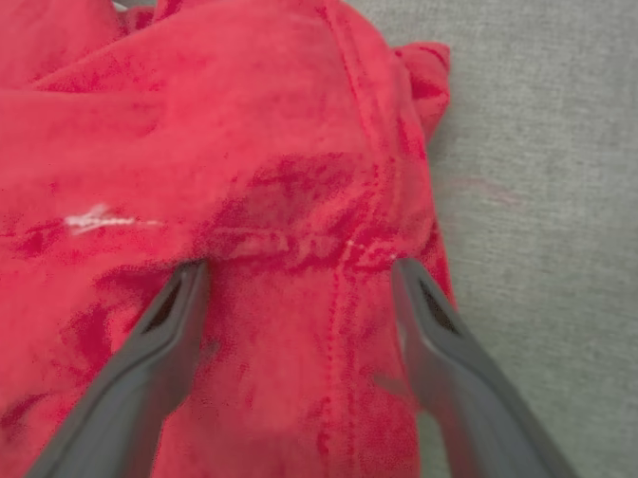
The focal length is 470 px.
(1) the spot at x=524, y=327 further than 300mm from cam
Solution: no
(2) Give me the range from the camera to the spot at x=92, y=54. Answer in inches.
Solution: approx. 5.0in
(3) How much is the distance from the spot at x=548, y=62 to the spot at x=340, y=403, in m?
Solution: approx. 0.129m
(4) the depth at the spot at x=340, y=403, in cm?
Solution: approx. 11.0cm
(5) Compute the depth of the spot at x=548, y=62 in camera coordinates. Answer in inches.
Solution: approx. 6.1in
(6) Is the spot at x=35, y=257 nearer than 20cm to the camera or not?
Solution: yes
